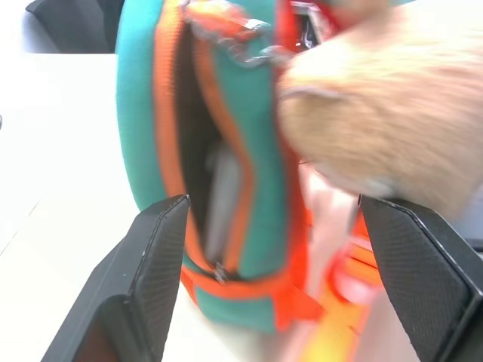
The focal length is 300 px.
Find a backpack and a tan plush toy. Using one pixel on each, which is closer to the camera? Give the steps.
Backpack: pixel (150, 129), depth ≈ 11.4 cm
Tan plush toy: pixel (385, 113), depth ≈ 8.0 cm
Compare the depths: 8.0 < 11.4
Closer to the camera: tan plush toy
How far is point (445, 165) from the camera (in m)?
0.079
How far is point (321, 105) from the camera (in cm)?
8.8
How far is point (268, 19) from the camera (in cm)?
9.9
